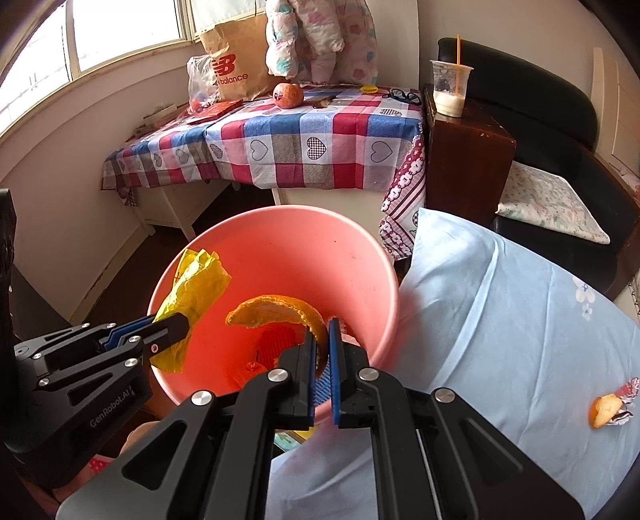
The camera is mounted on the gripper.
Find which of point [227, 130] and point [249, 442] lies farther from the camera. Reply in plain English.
Point [227, 130].

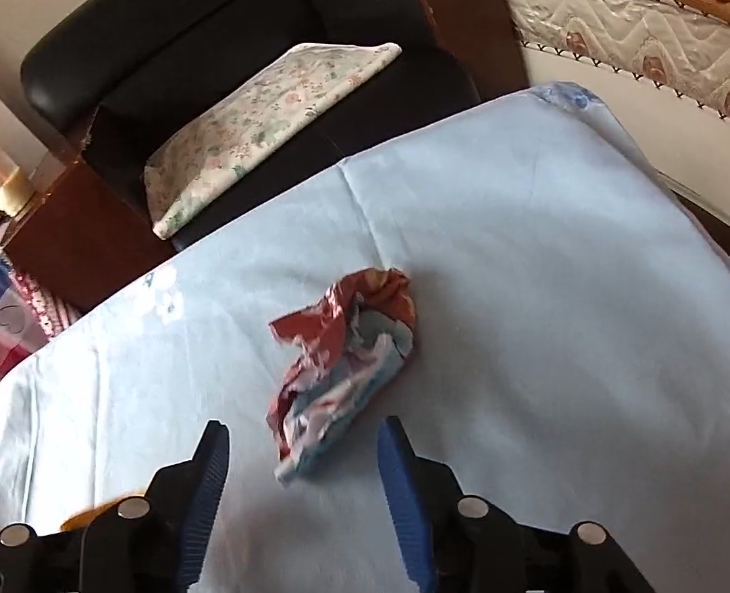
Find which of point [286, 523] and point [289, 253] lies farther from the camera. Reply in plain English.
Point [289, 253].

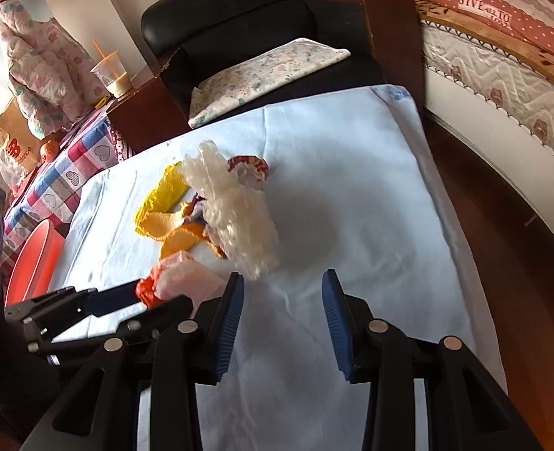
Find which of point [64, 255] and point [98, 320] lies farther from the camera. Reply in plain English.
Point [64, 255].

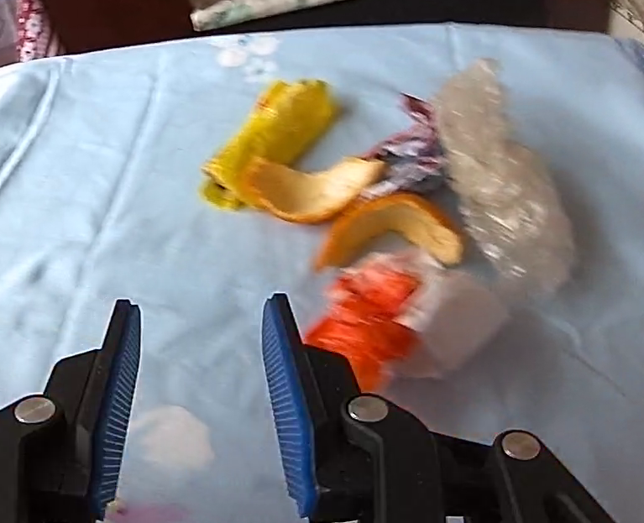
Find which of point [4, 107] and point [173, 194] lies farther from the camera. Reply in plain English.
Point [4, 107].

